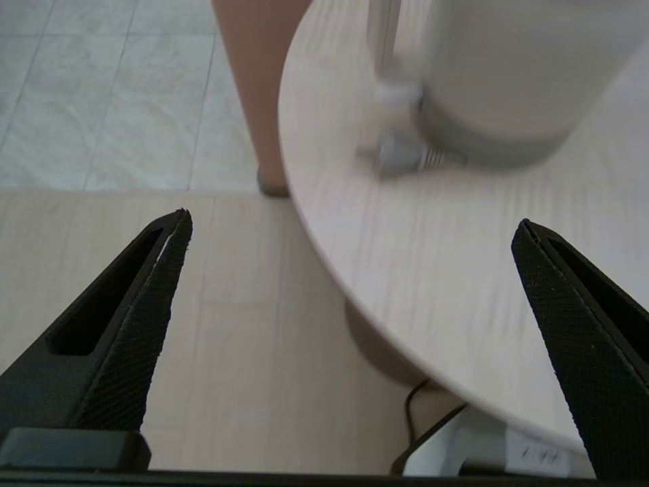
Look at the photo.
Prompt: Report the point-to-point distance between the surface at [88, 127] and the surface at [186, 35].
Response: My estimate is 46 cm.

Prompt: What's the depth to the surface at [186, 35]?
Response: It's roughly 149 cm from the lens.

Prompt: By what amount is the surface at [88, 127] deeper than the surface at [473, 45]?
Response: Around 106 cm deeper.

Prompt: Can you measure the surface at [355, 243] to the surface at [290, 365]?
Response: Just about 78 cm.

